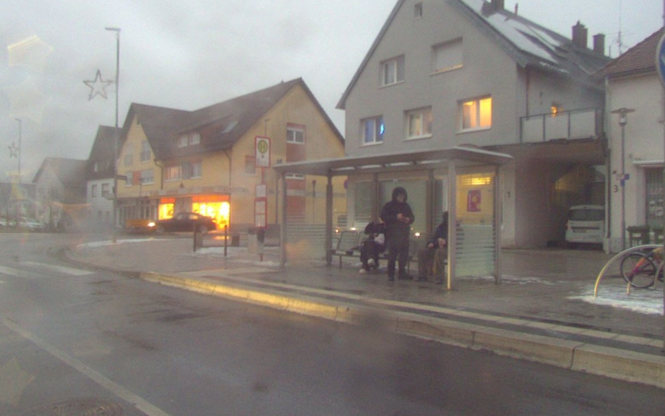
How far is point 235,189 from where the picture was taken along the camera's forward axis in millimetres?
40661

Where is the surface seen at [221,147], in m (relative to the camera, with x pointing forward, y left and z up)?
(41.22, 8.40, 4.44)

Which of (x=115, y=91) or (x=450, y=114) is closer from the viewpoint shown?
(x=115, y=91)

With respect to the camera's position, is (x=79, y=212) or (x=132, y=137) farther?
(x=79, y=212)

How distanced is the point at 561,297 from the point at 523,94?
1614cm

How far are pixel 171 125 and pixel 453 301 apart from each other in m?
49.8

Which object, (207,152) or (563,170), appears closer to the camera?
(563,170)

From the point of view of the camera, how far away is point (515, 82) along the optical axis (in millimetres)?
22979

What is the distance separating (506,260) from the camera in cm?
1040

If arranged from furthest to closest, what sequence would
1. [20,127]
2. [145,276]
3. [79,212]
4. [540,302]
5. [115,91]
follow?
[79,212] → [20,127] → [115,91] → [145,276] → [540,302]

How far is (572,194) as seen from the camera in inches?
1040

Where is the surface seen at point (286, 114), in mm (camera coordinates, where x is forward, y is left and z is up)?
(44072, 3724, 7215)

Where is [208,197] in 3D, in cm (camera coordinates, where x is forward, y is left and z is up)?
(4083, 932, 74)

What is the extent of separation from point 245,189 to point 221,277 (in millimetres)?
30980

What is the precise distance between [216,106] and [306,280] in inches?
1809

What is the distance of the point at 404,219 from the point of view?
10535mm

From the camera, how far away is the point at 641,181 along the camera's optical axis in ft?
66.9

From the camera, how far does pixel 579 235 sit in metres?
23.0

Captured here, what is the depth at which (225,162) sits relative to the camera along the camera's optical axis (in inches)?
1623

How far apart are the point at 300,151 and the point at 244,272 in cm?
3346

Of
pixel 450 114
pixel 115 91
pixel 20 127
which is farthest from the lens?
pixel 20 127

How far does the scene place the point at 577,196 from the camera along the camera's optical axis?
26.7 meters

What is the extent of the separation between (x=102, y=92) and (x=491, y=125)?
15.8 meters
